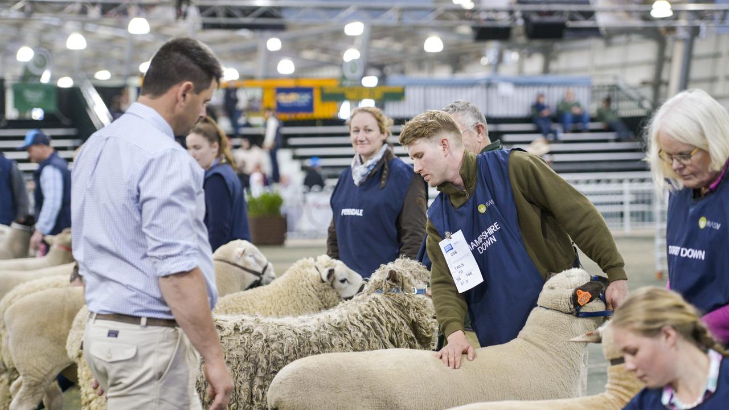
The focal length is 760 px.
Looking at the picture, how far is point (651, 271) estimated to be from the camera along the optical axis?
11.6 m

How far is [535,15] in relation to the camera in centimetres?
1869

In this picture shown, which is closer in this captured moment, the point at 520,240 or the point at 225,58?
the point at 520,240

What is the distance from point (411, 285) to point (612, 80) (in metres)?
28.3

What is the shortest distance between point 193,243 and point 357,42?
93.4 feet

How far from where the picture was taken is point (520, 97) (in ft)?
87.5

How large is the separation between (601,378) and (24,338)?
405cm

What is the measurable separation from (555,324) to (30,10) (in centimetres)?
1693

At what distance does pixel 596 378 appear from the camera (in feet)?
18.7

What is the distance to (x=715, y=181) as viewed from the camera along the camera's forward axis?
2.33 metres

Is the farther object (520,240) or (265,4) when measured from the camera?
(265,4)

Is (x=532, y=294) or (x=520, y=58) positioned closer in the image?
(x=532, y=294)

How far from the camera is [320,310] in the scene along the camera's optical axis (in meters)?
4.64

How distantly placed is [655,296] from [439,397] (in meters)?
1.16

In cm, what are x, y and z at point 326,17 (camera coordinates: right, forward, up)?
(-96, 1911, 469)

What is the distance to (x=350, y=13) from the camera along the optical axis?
1969cm

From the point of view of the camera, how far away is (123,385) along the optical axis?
7.27ft

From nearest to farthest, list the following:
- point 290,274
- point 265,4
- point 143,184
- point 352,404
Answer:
point 143,184 → point 352,404 → point 290,274 → point 265,4

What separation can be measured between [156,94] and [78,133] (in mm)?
22110

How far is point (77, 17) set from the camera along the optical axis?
18.7 meters

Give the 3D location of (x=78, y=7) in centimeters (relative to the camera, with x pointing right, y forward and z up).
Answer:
(-653, 1738, 451)

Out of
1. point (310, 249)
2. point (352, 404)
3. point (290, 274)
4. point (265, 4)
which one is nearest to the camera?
point (352, 404)

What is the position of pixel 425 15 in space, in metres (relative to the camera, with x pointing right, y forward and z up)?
(1.72, 21.58, 5.36)
